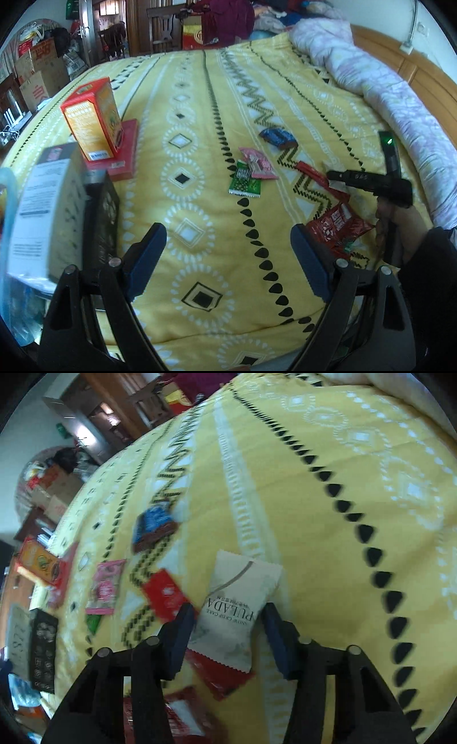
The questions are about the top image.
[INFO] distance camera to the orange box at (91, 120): 20.4 centimetres
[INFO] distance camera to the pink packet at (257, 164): 30.4 centimetres
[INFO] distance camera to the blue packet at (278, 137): 35.9 centimetres
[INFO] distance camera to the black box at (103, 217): 17.8 centimetres
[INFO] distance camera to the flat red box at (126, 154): 29.5 centimetres
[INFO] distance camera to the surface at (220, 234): 23.7 centimetres
